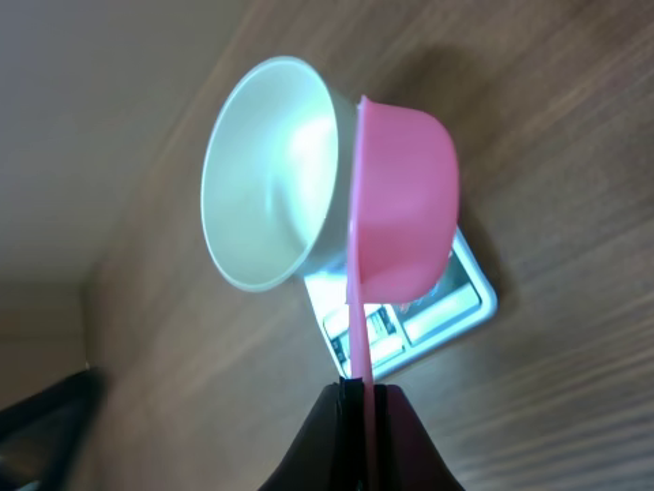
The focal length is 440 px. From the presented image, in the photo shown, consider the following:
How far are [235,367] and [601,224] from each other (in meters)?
0.412

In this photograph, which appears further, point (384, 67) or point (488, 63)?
point (384, 67)

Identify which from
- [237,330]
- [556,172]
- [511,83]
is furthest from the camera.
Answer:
[237,330]

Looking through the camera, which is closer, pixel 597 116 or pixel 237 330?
pixel 597 116

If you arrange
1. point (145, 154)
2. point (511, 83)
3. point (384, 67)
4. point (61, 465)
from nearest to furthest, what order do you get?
point (61, 465), point (511, 83), point (384, 67), point (145, 154)

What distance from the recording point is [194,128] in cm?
64.5

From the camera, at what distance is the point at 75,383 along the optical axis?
25.9cm

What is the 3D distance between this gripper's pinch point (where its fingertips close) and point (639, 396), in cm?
21.2

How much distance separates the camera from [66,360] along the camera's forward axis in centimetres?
89.7

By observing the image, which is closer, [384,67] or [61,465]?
[61,465]

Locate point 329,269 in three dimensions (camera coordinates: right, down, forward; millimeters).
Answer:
(2, 18, 332)

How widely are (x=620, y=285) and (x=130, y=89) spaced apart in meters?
0.614

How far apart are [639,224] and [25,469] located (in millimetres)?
342

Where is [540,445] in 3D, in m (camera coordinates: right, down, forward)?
(0.132, 0.123, 0.261)

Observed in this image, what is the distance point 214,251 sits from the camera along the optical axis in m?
0.361

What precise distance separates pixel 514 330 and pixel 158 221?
583 millimetres

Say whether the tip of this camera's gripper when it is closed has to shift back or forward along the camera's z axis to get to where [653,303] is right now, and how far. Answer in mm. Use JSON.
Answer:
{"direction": "forward", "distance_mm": 127}

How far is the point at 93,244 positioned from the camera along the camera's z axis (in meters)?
0.884

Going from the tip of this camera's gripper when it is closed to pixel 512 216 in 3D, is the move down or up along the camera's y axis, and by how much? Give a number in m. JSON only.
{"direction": "up", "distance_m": 0.054}

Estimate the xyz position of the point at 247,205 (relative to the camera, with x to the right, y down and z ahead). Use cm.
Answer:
(-6.8, -3.5, 39.1)

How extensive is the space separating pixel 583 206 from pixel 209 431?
49.0 centimetres

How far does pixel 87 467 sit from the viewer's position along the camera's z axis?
850 mm

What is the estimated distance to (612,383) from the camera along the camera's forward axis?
234 mm

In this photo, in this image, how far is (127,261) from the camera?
794mm

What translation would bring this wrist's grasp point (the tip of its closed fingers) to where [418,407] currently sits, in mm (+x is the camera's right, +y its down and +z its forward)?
(62, 87, 234)

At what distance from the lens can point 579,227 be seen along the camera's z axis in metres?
0.253

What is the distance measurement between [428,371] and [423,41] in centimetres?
26.1
